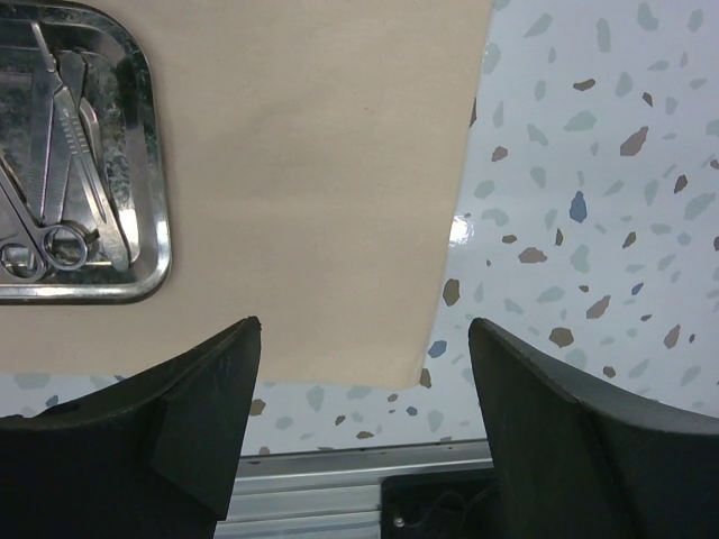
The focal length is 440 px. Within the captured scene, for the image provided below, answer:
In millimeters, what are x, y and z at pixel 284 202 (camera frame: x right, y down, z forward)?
(-51, -45, 272)

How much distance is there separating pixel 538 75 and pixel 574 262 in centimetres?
12.9

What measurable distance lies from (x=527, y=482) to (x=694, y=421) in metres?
0.04

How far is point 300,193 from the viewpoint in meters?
0.27

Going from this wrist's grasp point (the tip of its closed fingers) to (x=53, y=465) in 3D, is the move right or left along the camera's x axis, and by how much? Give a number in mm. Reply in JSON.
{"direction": "left", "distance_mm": 36}

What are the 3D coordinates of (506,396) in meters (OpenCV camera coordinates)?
(0.035, 0.030, 0.111)

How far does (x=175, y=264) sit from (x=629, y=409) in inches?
10.42

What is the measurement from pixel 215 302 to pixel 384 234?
0.12 m

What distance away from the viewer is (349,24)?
0.793 feet

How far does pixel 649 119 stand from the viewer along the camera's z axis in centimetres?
28.2

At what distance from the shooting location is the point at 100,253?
268 millimetres

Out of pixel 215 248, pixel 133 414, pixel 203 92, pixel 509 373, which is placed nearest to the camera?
pixel 133 414

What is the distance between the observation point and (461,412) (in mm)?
350

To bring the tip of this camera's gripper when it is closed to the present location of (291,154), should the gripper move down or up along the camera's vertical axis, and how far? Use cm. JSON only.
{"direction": "up", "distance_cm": 9.1}

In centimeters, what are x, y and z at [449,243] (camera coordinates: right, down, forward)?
(5.5, -2.2, 29.8)

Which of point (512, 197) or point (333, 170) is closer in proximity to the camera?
point (333, 170)

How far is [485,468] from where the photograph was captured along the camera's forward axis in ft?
1.22

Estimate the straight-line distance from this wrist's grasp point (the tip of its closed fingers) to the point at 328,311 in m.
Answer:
0.15

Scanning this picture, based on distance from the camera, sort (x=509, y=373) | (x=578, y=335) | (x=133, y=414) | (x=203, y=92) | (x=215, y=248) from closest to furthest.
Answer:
(x=133, y=414), (x=509, y=373), (x=203, y=92), (x=215, y=248), (x=578, y=335)

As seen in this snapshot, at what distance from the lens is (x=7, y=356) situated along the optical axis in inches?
11.30

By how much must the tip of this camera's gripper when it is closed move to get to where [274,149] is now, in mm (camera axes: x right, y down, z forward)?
(-54, -93, 111)

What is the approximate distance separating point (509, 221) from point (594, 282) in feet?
0.28

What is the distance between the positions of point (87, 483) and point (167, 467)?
0.02 metres

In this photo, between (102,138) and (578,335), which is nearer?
(102,138)

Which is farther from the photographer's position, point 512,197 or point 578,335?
point 578,335

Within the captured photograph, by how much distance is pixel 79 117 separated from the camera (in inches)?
9.51

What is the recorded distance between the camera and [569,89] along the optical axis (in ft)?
0.89
